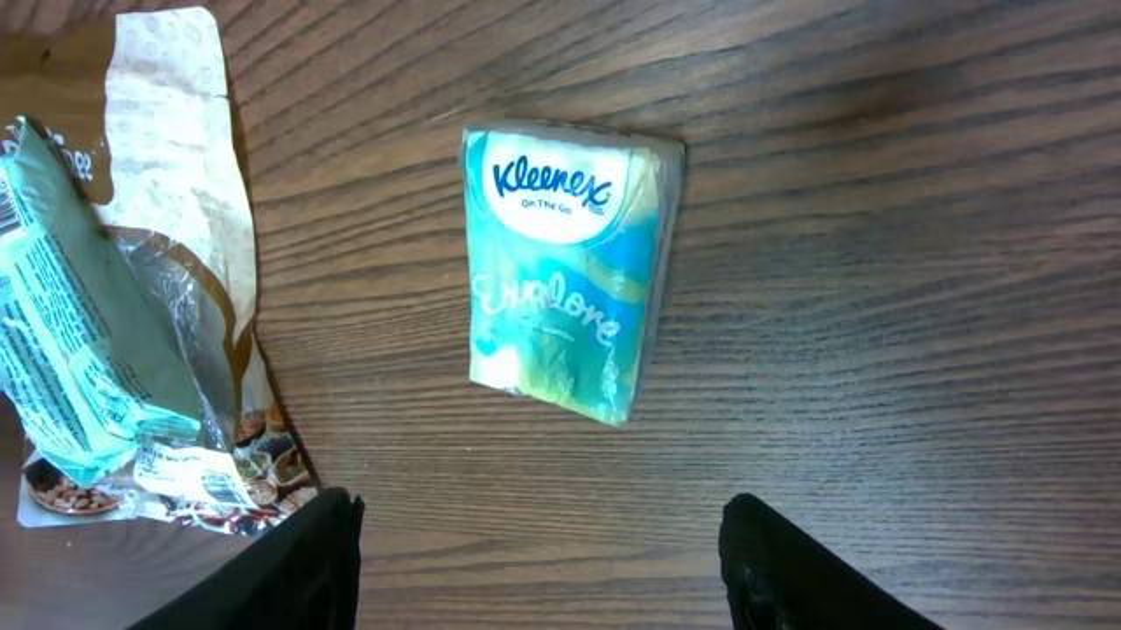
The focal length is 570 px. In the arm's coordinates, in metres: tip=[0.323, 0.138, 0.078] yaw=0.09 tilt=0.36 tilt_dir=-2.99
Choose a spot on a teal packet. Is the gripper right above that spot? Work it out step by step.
Teal packet: pixel (570, 189)
Going straight down, the gripper lands at: (637, 355)
Offset right in the picture ≈ -0.018 m
Offset up in the picture ≈ 0.041 m
Picture right, in the arm's axes = (cos(yaw), sin(yaw)) = (cos(0.09), sin(0.09)) = (0.996, 0.090)
Picture up, in the arm's axes = (-sin(yaw), cos(yaw)) = (-0.090, 0.996)
Move = offset right × picture right + offset up × picture up = -0.018 × (0.996, 0.090) + 0.041 × (-0.090, 0.996) = (-0.022, 0.039) m
Goal = tip + move = (0.323, 0.138) + (-0.022, 0.039) = (0.301, 0.177) m
Length of the move = √((-0.022)² + 0.039²) = 0.045 m
Lined up (within 0.02 m)? 0.045 ≥ 0.02, so no
